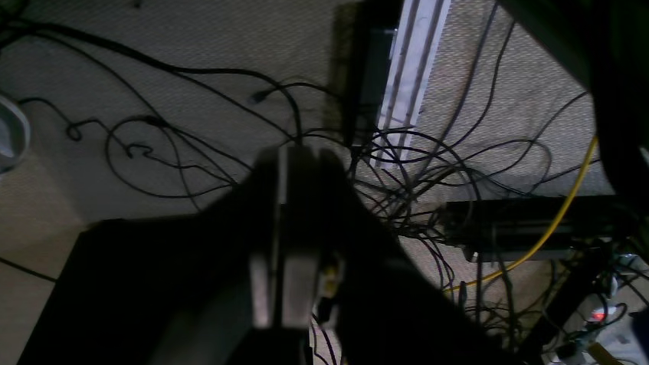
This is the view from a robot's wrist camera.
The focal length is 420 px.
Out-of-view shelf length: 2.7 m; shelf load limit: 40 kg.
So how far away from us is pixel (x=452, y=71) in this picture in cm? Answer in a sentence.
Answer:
The camera is 59.9 cm from pixel (x=452, y=71).
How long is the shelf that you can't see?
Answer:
2.7 m
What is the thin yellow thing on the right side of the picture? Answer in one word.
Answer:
Cable
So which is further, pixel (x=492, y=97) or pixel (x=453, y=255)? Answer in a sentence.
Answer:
Pixel (x=453, y=255) is further.
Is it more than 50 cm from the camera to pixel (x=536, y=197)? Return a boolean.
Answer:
true
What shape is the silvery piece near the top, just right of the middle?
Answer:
It is a long, straight, narrow strip with ridges running along its length.
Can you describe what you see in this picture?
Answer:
A dark gripper reaches in from the bottom over a beige-grey surface strewn with tangled black wires, a yellow cable, a ridged silvery strip and some dark objects.
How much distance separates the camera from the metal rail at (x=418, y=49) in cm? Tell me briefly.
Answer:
54.8 cm or so.
